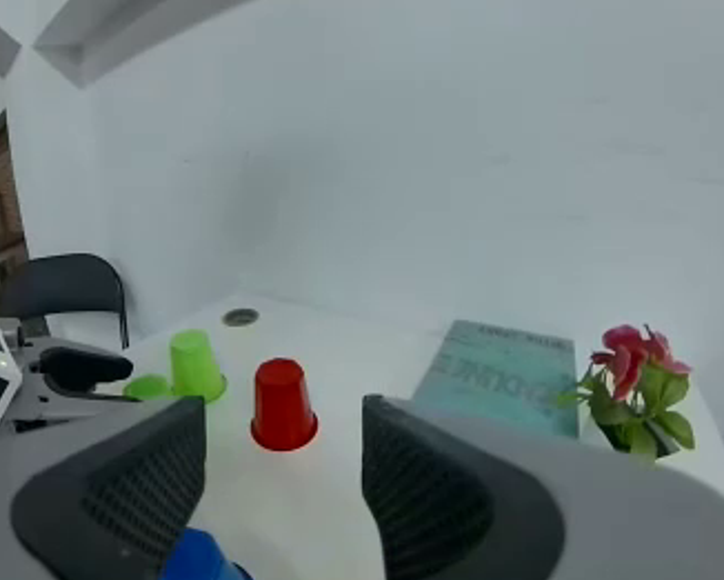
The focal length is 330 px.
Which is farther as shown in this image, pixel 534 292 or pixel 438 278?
pixel 438 278

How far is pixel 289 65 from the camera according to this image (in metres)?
0.458

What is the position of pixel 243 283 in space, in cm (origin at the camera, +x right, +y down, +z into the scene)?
(-24.9, -1.0, 68.3)

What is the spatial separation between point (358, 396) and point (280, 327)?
0.676 feet

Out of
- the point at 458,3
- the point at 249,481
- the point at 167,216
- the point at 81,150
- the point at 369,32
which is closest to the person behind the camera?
the point at 249,481

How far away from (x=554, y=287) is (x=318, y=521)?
39.1 cm

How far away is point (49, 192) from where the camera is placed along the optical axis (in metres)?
0.745

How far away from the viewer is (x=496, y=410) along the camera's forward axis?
346 mm

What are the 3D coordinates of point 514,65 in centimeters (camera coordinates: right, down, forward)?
(20.0, -26.3, 35.5)

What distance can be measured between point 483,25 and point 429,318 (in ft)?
1.364

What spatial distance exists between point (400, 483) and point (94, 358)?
0.301 m

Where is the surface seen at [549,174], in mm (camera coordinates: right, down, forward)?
(239, -134, 394)

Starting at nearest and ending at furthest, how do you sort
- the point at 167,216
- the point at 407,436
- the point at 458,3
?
the point at 407,436 < the point at 458,3 < the point at 167,216

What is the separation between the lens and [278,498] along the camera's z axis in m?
0.281

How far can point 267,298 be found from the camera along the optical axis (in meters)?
0.651

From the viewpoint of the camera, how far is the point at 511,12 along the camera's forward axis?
1.073ft

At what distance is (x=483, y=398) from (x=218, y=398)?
0.997 ft

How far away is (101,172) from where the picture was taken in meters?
0.798

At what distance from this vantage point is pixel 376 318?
57.7cm

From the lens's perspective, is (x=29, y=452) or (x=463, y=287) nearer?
(x=29, y=452)

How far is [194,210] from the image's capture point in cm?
66.7

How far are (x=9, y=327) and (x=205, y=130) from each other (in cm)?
54.4
